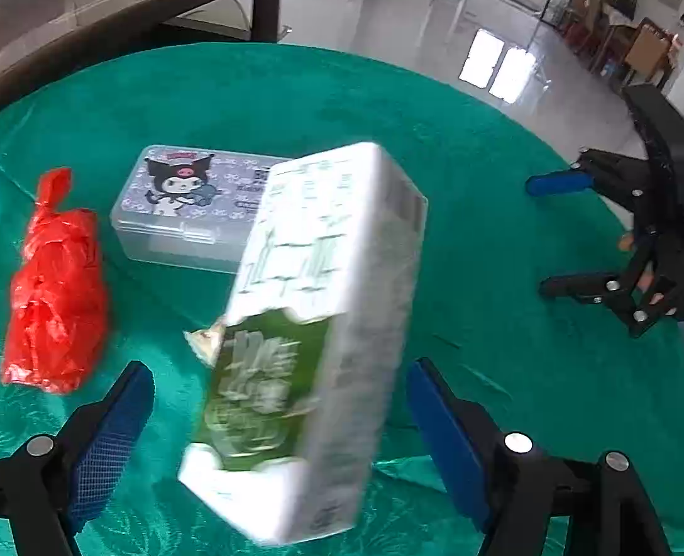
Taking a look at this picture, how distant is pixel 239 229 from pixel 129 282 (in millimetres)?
61

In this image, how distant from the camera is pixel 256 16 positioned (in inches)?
25.05

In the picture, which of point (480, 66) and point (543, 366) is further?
point (480, 66)

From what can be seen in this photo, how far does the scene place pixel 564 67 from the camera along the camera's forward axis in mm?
2559

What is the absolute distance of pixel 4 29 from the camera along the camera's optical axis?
0.249 metres

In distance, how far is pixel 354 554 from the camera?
0.406 feet

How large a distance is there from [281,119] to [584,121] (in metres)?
2.348

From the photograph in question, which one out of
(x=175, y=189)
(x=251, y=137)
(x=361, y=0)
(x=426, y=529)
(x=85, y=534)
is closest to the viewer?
(x=85, y=534)

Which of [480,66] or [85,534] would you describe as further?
[480,66]

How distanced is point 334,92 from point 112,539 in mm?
337

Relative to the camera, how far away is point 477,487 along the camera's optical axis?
69mm

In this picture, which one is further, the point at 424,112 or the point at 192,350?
the point at 424,112

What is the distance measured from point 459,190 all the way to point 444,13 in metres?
2.912

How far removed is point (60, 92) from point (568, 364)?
424mm

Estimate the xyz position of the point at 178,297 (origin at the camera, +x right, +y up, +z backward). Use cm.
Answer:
(-7.5, -0.9, -16.7)

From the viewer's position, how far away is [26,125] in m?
0.203

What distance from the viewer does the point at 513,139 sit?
33.5 cm

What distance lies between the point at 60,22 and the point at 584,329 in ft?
1.812

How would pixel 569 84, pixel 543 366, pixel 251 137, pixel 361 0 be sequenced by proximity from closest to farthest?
pixel 543 366, pixel 251 137, pixel 361 0, pixel 569 84

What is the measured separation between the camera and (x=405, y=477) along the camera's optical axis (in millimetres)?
146

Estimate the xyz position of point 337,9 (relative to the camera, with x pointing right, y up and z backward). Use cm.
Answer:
(3.6, 149.4, -178.7)

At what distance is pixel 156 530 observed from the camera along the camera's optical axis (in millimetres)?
110

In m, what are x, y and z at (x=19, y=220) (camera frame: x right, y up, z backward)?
(-0.185, 0.033, -0.164)
